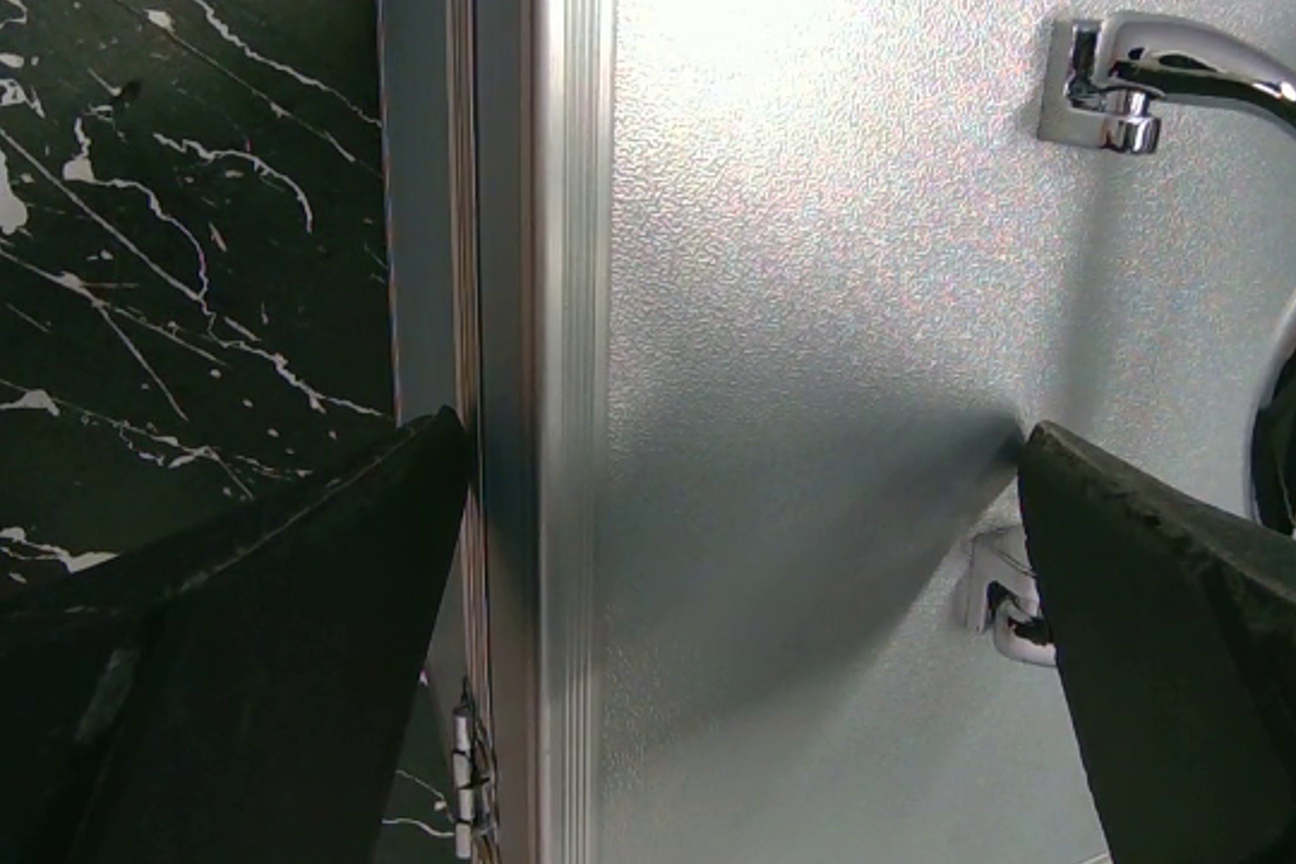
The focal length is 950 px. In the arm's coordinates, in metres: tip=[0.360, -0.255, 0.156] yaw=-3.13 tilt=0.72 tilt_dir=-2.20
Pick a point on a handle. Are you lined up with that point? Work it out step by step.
Handle: pixel (1131, 58)
Spot straight below the gripper: (736, 438)
Error right in the picture ~ 0.048 m
Error up in the picture ~ 0.058 m
Picture right, in the arm's axes = (cos(yaw), sin(yaw)) = (cos(-3.13), sin(-3.13)) = (-1.000, -0.012)
Picture up, in the arm's axes = (-sin(yaw), cos(yaw)) = (0.012, -1.000)
Move = error right * picture right + error up * picture up = 0.048 * (-1.000, -0.012) + 0.058 * (0.012, -1.000) = (-0.047, -0.059) m
New position = tip + move = (0.360, -0.255) + (-0.047, -0.059) = (0.313, -0.314) m
Length of the move = sqrt((-0.047)**2 + (-0.059)**2) = 0.075 m
Lined up (within 0.02 m)? 0.075 >= 0.02, so no
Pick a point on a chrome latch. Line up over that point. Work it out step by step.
Chrome latch: pixel (1002, 582)
Spot straight below the gripper: (736, 438)
Error right in the picture ~ 0.035 m
Error up in the picture ~ -0.023 m
Picture right, in the arm's axes = (cos(yaw), sin(yaw)) = (cos(-3.13), sin(-3.13)) = (-1.000, -0.012)
Picture up, in the arm's axes = (-sin(yaw), cos(yaw)) = (0.012, -1.000)
Move = error right * picture right + error up * picture up = 0.035 * (-1.000, -0.012) + (-0.023) * (0.012, -1.000) = (-0.035, 0.023) m
New position = tip + move = (0.360, -0.255) + (-0.035, 0.023) = (0.325, -0.232) m
Length of the move = sqrt((-0.035)**2 + 0.023**2) = 0.042 m
Lined up to begin with (within 0.02 m)? 0.042 >= 0.02, so no
